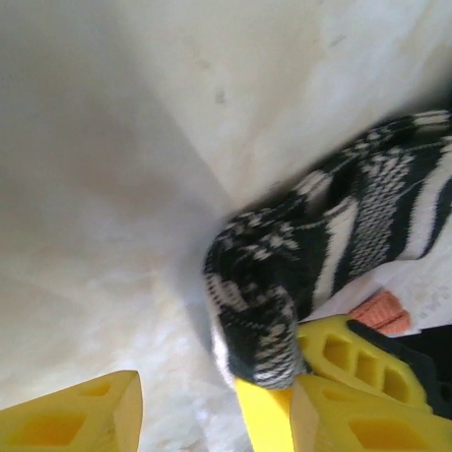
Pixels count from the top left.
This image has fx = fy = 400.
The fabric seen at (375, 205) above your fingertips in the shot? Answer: yes
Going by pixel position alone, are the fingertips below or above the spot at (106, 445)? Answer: above
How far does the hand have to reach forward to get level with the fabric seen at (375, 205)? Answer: roughly 5.2 centimetres
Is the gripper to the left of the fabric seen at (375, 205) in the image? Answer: yes
